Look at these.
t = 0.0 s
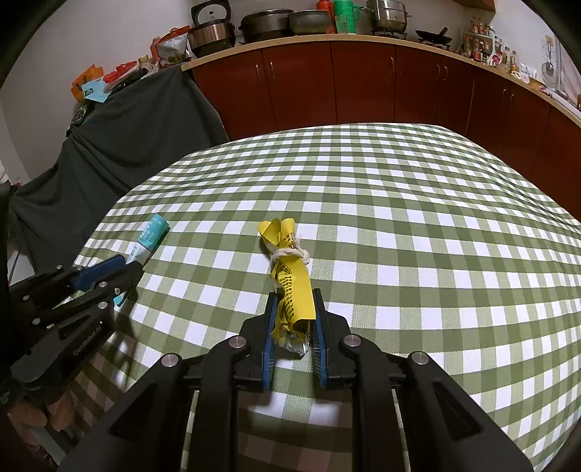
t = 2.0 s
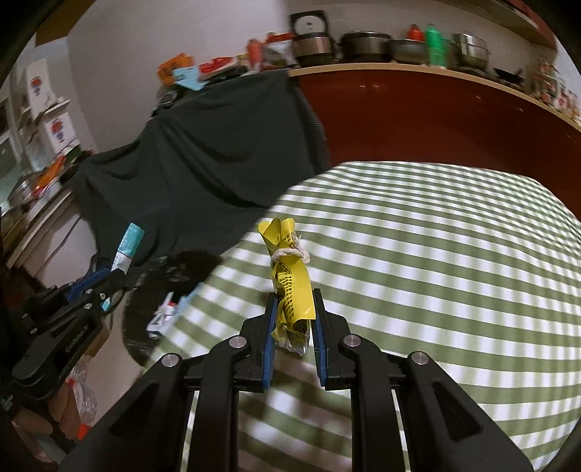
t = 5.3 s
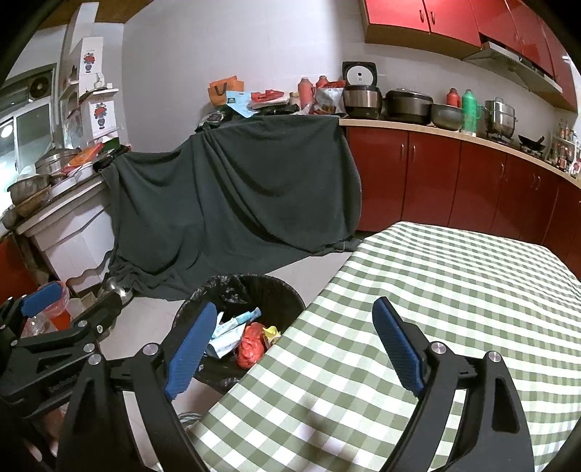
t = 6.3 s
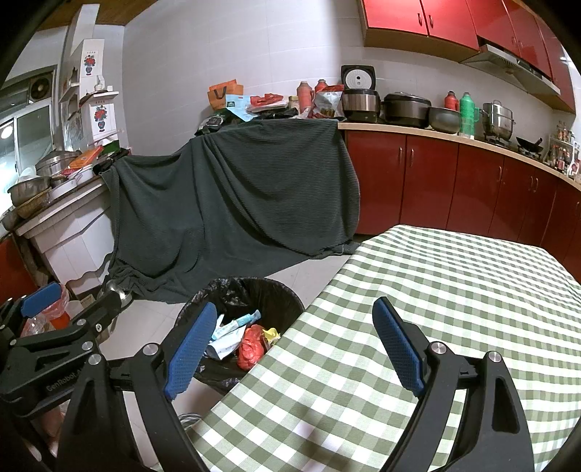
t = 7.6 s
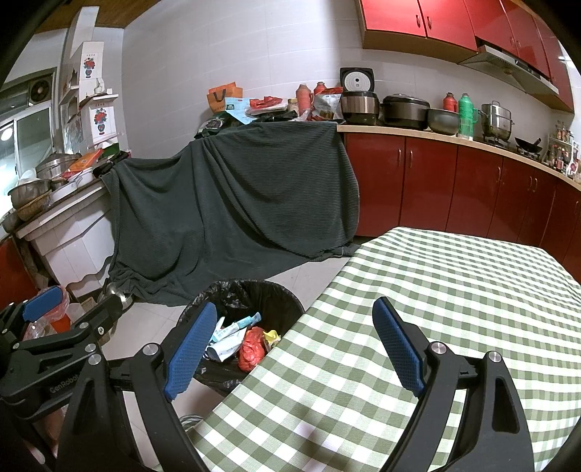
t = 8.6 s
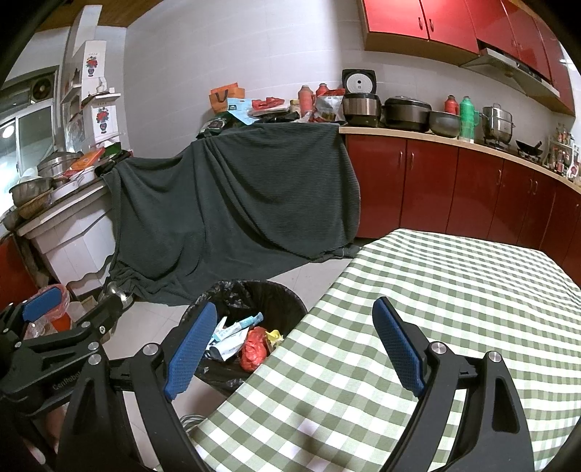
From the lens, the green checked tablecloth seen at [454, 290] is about 267 millimeters away.
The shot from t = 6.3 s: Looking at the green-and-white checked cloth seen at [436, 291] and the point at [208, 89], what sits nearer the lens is the green-and-white checked cloth seen at [436, 291].
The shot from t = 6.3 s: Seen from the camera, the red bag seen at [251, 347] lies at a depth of 353 millimeters.
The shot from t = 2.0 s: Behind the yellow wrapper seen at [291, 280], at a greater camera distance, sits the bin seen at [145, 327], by 199 millimeters.
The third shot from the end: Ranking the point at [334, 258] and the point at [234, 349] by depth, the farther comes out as the point at [334, 258].
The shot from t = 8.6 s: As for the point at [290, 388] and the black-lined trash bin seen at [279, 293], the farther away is the black-lined trash bin seen at [279, 293].
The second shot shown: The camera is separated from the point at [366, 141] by 1103 millimeters.
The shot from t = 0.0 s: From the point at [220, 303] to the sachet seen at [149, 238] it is 95 millimeters.
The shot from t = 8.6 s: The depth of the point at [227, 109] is 1343 millimeters.
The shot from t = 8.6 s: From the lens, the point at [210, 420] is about 151 millimeters away.
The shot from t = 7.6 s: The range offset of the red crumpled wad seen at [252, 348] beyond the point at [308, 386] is 172 millimeters.
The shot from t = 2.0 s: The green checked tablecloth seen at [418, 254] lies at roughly 195 millimeters from the camera.
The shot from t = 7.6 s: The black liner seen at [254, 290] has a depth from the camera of 423 millimeters.
